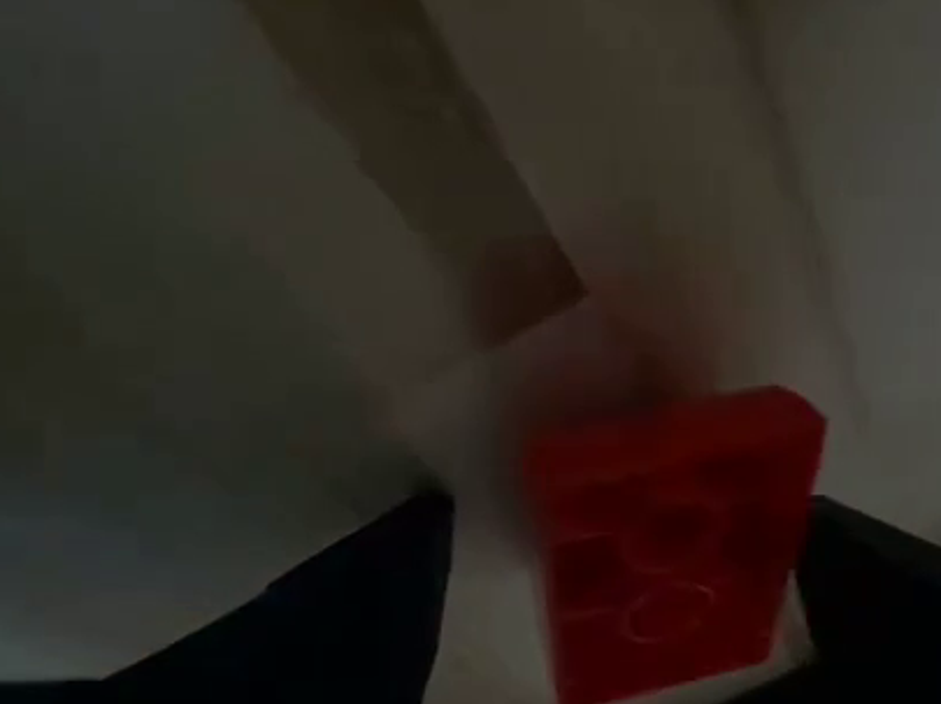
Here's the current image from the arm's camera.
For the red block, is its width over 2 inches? no
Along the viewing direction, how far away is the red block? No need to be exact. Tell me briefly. I'd say 3 inches.
